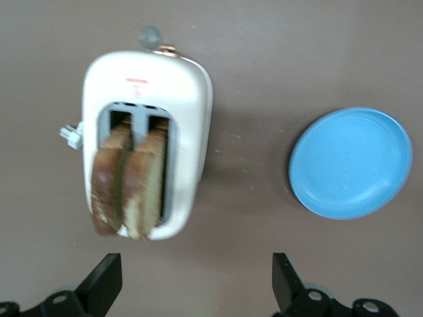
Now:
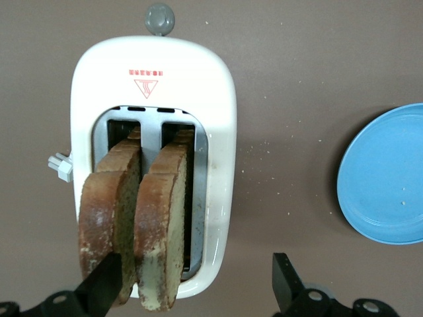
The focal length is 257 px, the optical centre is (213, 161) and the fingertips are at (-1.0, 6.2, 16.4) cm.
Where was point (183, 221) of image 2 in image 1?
[160, 185]
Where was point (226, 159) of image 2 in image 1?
[192, 144]
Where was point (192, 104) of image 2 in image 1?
[168, 104]
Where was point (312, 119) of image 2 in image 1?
[275, 112]
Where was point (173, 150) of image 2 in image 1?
[154, 136]
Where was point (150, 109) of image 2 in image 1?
[139, 105]
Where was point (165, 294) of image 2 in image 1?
[143, 229]
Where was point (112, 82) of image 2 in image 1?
[114, 85]
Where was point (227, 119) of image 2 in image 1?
[193, 116]
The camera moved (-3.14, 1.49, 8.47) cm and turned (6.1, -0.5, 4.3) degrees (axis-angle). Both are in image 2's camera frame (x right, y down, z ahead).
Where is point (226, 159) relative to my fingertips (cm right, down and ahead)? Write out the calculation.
Same point in image 1: (192, 144)
Lens distortion: small
With the camera's turn undone = (192, 144) rotated by (-6.1, 0.5, -4.3) degrees = (194, 173)
Shift in x = 194 − 226 = -32 px
Pixels from centre = 194 − 213 = -19 px
Depth = (focal length × move right − pixels from centre × move ahead) ÷ shift = (257 × (-3.14) − (-19) × 8.47) ÷ (-32) = (-806.98 − (-160.93)) ÷ (-32) = -646.05 ÷ (-32) = 20.2 cm
Right of the camera = (x − centre x) × depth ÷ focal length = (226 − 213) × 20.2 ÷ 257 = 1.0 cm
Down from the camera = (y − centre y) × depth ÷ focal length = (159 − 161) × 20.2 ÷ 257 = -0.2 cm
From the fingertips = (right, down, depth) − fingertips = (1.0, -0.2, 20.2) − (-1.0, 6.2, 16.4) = (2.0, -6.4, 3.8) cm
Would the fingertips close on that exact spot? no
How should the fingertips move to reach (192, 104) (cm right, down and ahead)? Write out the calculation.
Same point in image 1: (168, 104)
Lens distortion: small
With the camera's turn undone = (168, 104) rotated by (-6.1, 0.5, -4.3) degrees = (168, 136)
Shift in y = 136 − 104 = 32 px
Pixels from centre = 136 − 161 = -25 px
Depth = (focal length × move down − pixels from centre × move ahead) ÷ shift = (257 × 1.49 − (-25) × 8.47) ÷ 32 = (382.93 − (-211.75)) ÷ 32 = 594.68 ÷ 32 = 18.6 cm
Right of the camera = (x − centre x) × depth ÷ focal length = (192 − 213) × 18.6 ÷ 257 = -1.5 cm
Down from the camera = (y − centre y) × depth ÷ focal length = (104 − 161) × 18.6 ÷ 257 = -4.1 cm
From the fingertips = (right, down, depth) − fingertips = (-1.5, -4.1, 18.6) − (-1.0, 6.2, 16.4) = (-0.5, -10.3, 2.2) cm
Would the fingertips close on that exact spot? no
